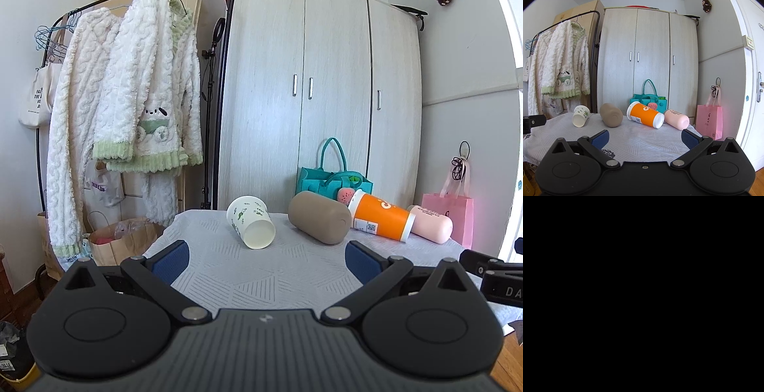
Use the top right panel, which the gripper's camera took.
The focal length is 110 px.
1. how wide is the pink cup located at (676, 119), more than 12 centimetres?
No
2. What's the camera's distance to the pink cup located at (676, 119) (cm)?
39.9 centimetres
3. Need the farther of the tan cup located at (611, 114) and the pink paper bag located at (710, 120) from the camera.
The pink paper bag
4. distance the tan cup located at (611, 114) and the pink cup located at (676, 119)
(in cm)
23.5 centimetres
